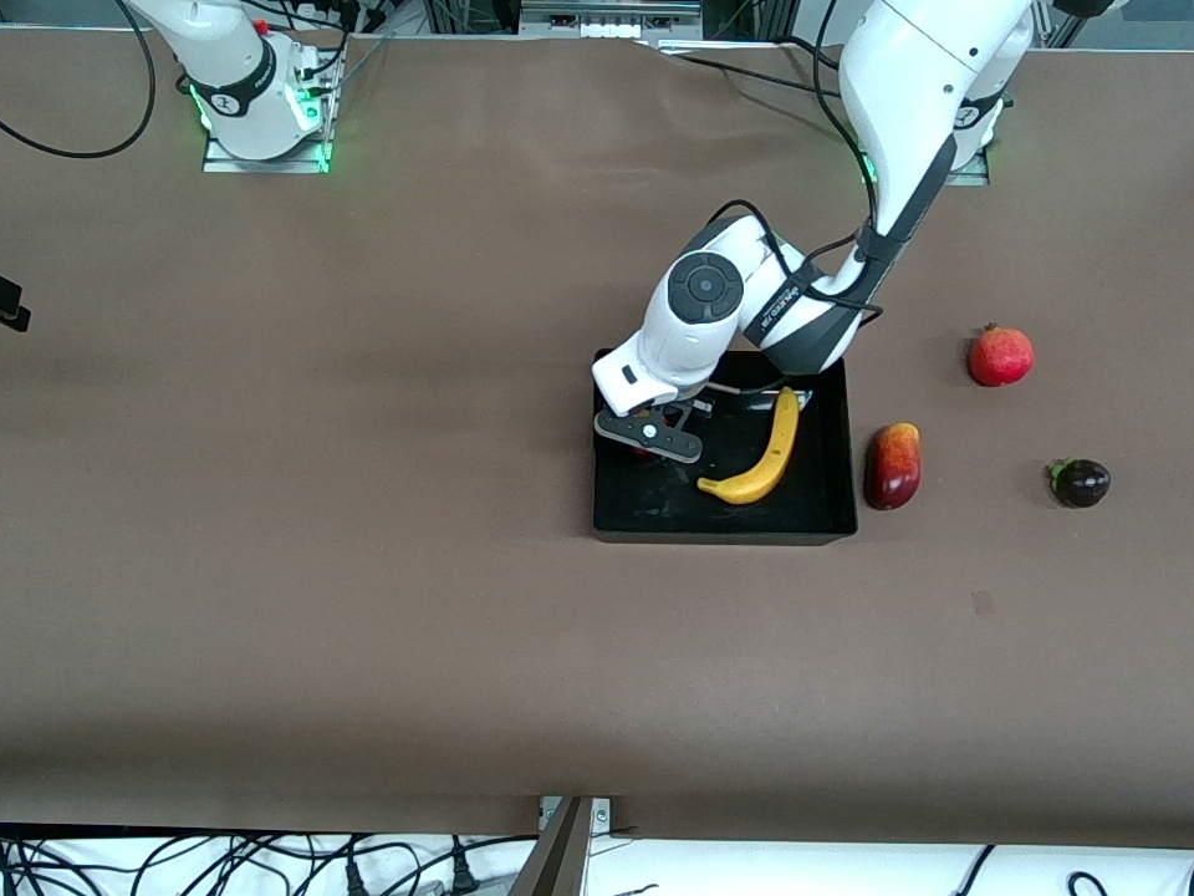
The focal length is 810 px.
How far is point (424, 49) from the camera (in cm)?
133.4
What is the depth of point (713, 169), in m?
1.26
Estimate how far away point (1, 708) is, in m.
1.00
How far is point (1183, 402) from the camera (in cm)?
113.7
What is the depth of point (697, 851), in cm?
95.2
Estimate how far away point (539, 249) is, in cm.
121.7
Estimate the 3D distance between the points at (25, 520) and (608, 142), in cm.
98.8
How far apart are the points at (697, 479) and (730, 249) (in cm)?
39.5
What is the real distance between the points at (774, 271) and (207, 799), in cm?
88.5
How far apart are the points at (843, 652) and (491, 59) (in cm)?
104.9
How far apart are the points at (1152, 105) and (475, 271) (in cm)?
111.6
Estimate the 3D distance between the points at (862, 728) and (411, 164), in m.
1.03
